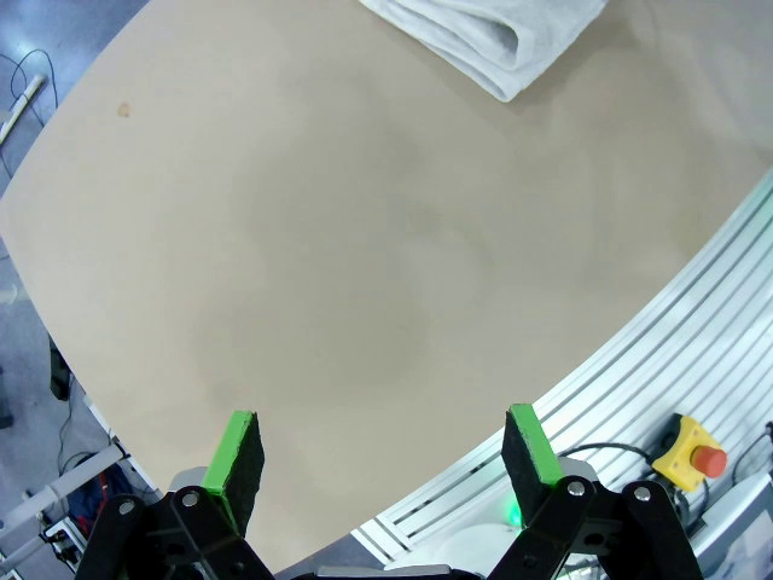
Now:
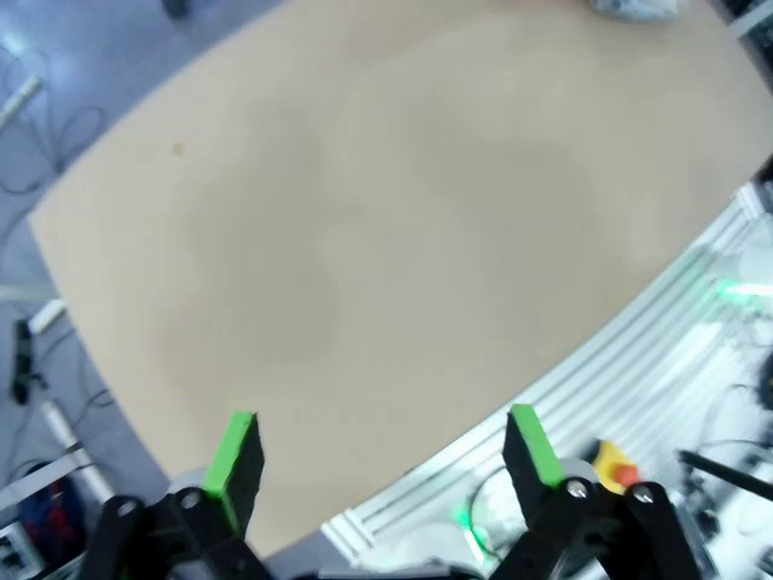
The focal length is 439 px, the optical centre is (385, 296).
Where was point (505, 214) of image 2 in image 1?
[542, 129]
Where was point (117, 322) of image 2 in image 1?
[84, 316]
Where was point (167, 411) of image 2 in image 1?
[145, 414]
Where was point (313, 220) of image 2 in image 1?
[285, 164]
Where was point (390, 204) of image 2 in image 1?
[383, 131]
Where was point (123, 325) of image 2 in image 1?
[91, 319]
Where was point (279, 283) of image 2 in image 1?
[250, 250]
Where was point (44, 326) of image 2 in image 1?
hidden
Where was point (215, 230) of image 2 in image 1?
[172, 194]
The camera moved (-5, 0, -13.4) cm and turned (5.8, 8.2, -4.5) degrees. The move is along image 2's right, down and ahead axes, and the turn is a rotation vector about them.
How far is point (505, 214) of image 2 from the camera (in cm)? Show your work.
Match in image 1: (542, 129)
Lens distortion: too large to triangulate
Depth by eye ≈ 50.9 cm
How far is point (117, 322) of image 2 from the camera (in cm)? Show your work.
Match in image 1: (84, 316)
Lens distortion: too large to triangulate
Depth by eye ≈ 48.9 cm
